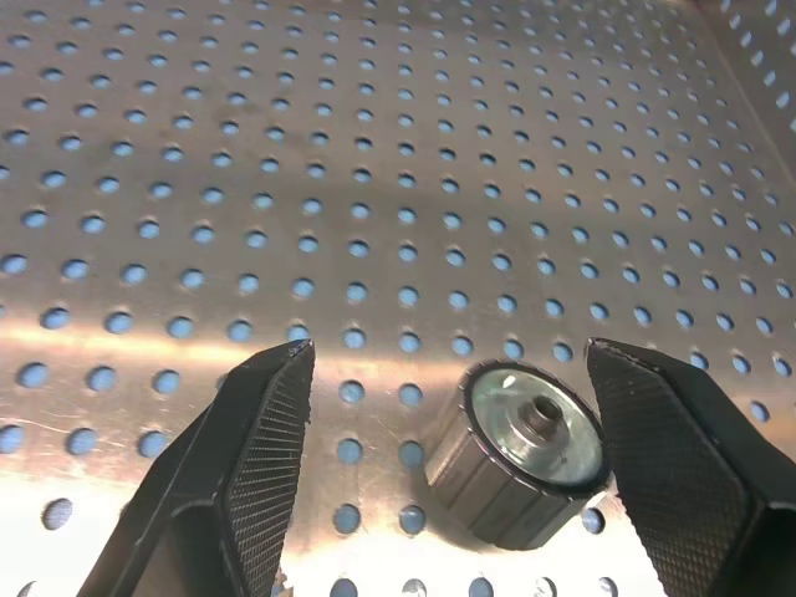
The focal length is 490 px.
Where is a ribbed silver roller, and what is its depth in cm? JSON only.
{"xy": [515, 467], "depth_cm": 9.6}
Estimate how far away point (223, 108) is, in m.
0.185
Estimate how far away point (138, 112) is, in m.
0.177
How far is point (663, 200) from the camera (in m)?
0.204
